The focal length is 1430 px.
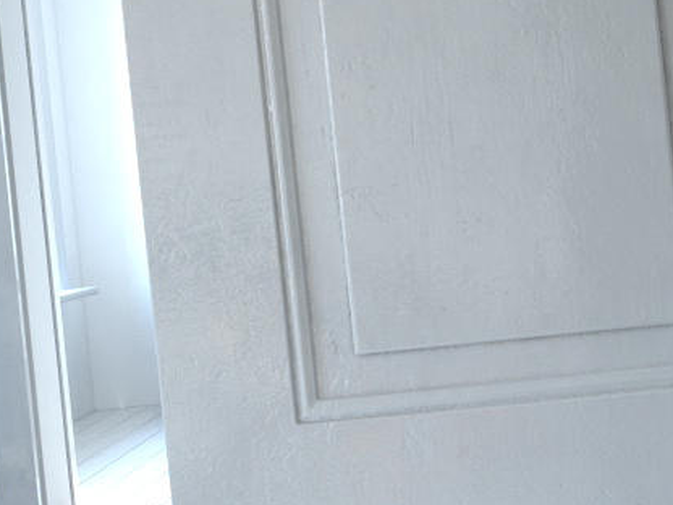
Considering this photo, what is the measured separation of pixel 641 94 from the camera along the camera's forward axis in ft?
4.13

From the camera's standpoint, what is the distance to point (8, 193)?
4.52 meters

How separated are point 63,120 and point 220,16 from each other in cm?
751

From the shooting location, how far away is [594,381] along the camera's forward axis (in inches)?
50.4

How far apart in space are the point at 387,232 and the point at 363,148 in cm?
8

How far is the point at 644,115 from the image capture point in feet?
4.13

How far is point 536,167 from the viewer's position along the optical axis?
4.19ft

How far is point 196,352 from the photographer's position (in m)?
1.33

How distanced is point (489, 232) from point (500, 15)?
20cm

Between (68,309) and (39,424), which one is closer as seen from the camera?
(39,424)

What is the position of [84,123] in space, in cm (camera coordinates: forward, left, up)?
(866, 149, 77)

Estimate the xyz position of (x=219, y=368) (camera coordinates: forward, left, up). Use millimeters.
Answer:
(1326, 105, -104)

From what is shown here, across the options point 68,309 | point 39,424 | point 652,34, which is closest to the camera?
point 652,34

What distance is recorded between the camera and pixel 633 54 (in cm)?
126

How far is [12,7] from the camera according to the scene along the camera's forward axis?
4684mm

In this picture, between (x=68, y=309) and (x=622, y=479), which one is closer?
(x=622, y=479)

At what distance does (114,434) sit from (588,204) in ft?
21.6

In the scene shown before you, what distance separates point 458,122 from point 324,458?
328 millimetres

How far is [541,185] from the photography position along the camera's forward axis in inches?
50.2

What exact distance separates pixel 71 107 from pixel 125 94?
0.33m

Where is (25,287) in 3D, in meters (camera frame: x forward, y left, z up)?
(4.59, 0.97, -0.10)

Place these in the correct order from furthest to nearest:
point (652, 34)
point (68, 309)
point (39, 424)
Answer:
1. point (68, 309)
2. point (39, 424)
3. point (652, 34)
